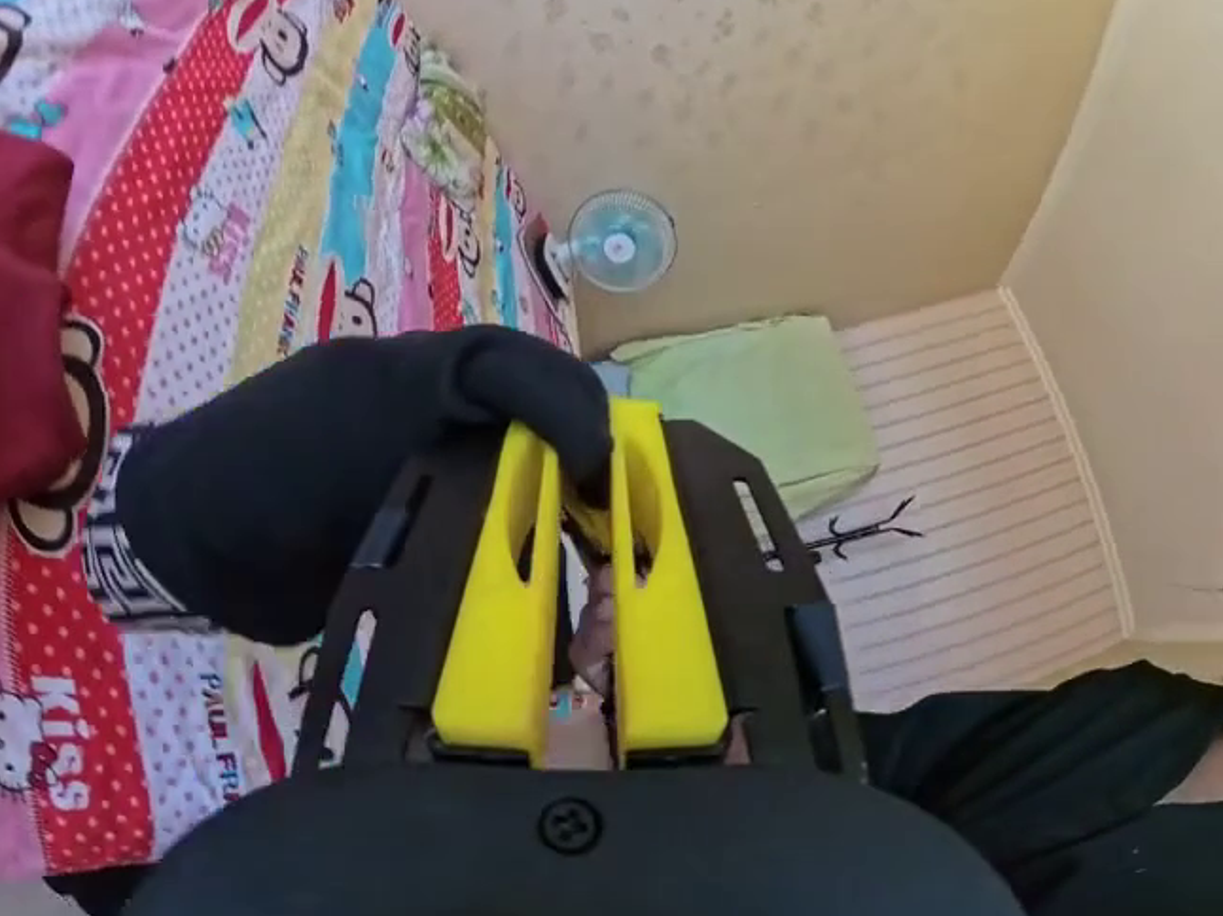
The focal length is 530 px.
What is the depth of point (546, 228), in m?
1.892
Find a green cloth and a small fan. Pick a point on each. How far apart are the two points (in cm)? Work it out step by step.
Green cloth: at (779, 388), depth ≈ 253.6 cm
Small fan: at (616, 237), depth ≈ 165.9 cm
Offset in the image plane ≈ 94.1 cm
Depth offset = 253.6 - 165.9 = 87.7 cm
Straight-line distance = sqrt(offset in the image plane^2 + depth offset^2) = sqrt(94.1^2 + 87.7^2) = 128.6 cm
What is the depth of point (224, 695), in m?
0.402
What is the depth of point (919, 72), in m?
1.353
